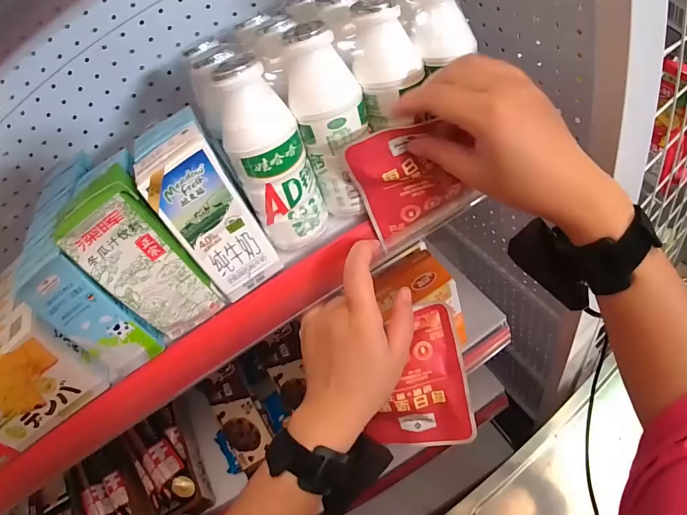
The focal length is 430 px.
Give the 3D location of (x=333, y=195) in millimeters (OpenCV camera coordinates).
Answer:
(-8, -45, 307)

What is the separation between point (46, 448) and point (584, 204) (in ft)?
1.531

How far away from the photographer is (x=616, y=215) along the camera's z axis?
0.684ft

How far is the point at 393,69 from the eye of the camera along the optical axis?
10.14 inches

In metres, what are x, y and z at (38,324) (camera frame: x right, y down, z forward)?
(-0.222, 0.045, 0.245)

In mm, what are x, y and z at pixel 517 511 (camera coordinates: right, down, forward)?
(673, 1020, 1367)

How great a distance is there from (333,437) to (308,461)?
2.6 cm

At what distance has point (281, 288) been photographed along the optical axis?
1.037 ft

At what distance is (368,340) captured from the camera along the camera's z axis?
285 mm

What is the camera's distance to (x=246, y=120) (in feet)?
0.805

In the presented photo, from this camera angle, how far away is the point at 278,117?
25.2 cm

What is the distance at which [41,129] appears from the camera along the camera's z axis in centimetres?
39.6

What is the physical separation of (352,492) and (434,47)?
346mm

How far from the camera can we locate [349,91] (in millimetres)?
266

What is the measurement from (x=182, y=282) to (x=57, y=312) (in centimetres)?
9.5

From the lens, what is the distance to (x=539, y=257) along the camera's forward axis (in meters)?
0.263

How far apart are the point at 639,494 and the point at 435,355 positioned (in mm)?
192
